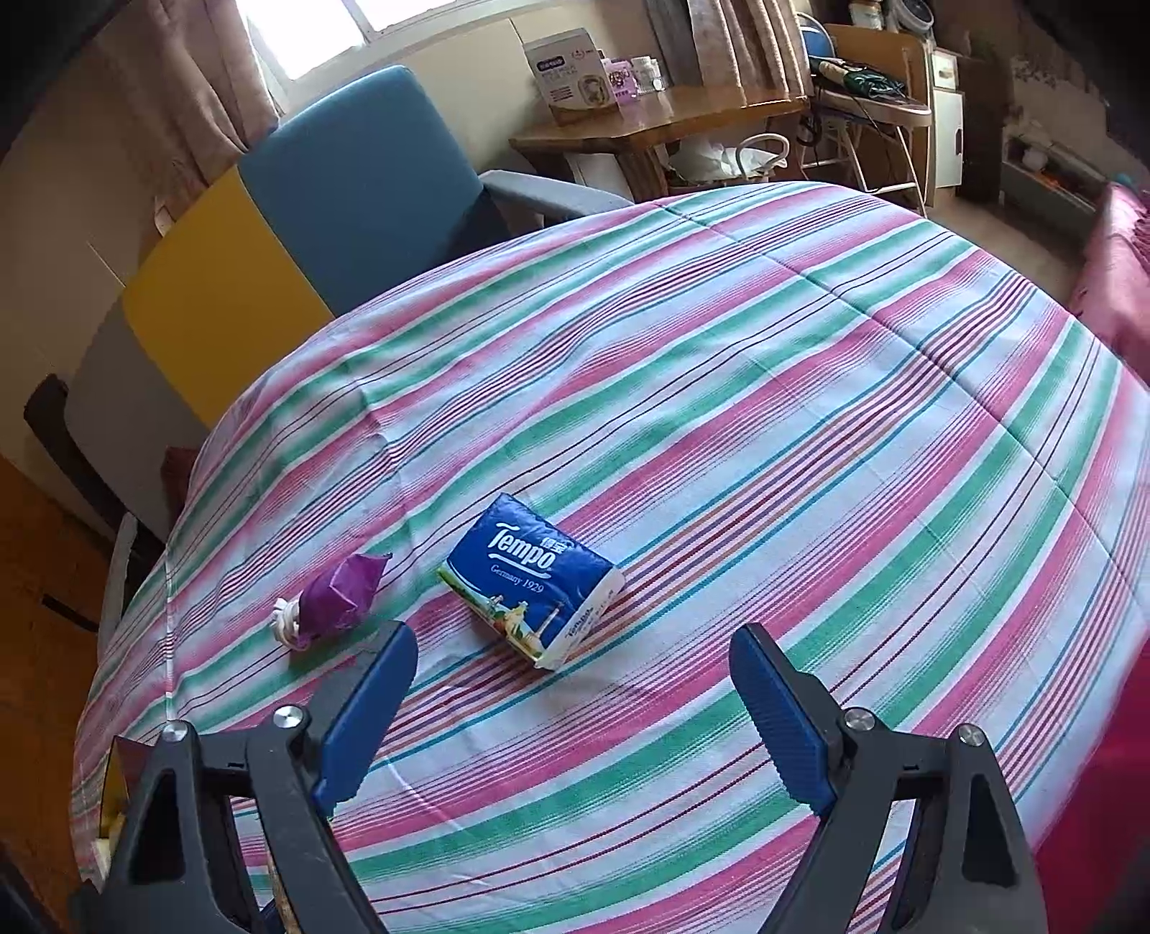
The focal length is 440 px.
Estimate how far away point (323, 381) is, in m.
0.328
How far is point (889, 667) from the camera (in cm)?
13.5
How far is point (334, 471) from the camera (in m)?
0.311
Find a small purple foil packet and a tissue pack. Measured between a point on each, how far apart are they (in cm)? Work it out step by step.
Small purple foil packet: pixel (337, 598), depth: about 20.4 cm
Tissue pack: pixel (540, 588), depth: about 18.1 cm
Difference across the image: about 11.1 cm
Depth difference = 20.4 - 18.1 = 2.3 cm
Straight-line distance = sqrt(difference across the image^2 + depth difference^2) = sqrt(11.1^2 + 2.3^2) = 11.3 cm
